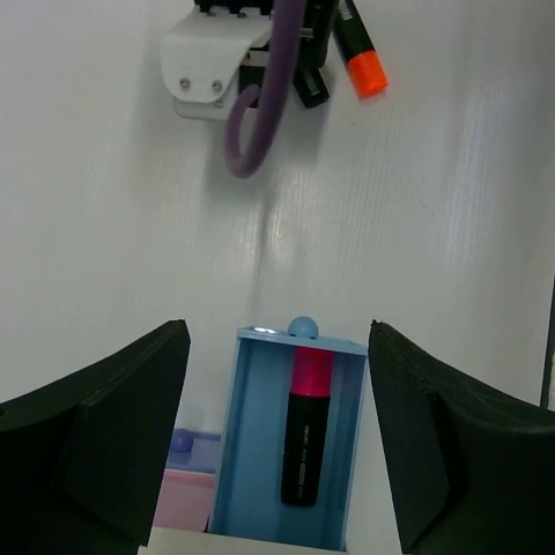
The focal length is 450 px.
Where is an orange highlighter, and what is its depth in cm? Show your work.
Location: (365, 69)
Edges: (341, 54), (371, 41)
Size in the image = √((371 - 341)² + (54 - 41)²) = 33 px
Real size ≈ 2.8 cm
Distance = focal length × real size / size in the image = 450 × 2.8 / 33 = 38.2 cm
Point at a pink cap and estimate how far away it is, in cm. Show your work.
Location: (311, 363)
Edges: (292, 370), (330, 374)
Size in the image = √((330 - 292)² + (374 - 370)²) = 38 px
Real size ≈ 2.5 cm
Distance = focal length × real size / size in the image = 450 × 2.5 / 38 = 29.6 cm
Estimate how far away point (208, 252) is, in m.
0.399
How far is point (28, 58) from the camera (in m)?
0.404
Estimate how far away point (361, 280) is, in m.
0.401
